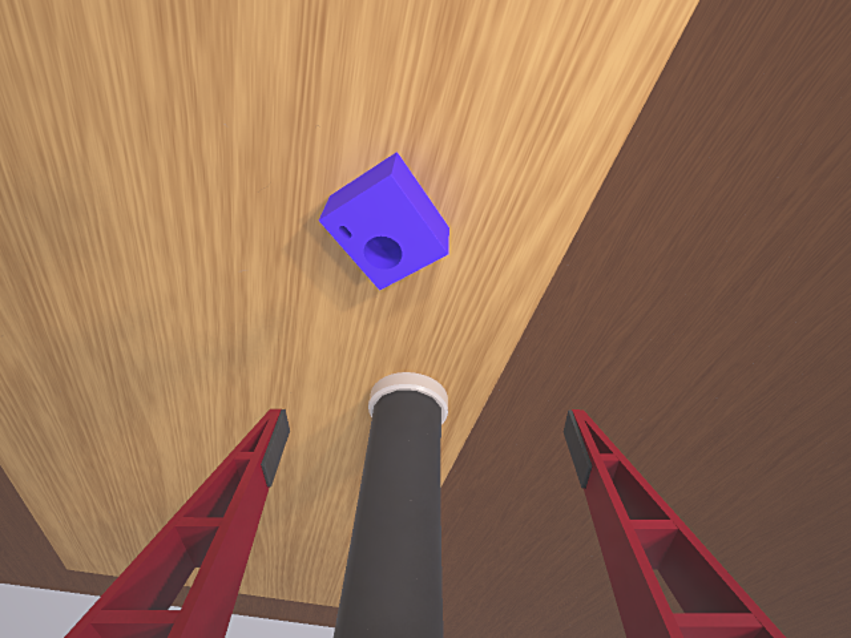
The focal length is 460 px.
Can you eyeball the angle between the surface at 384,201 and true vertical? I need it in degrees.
90°
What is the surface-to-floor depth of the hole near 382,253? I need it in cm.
3.0 centimeters
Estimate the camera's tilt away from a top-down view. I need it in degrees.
40°
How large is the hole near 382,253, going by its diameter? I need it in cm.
3.0 centimeters
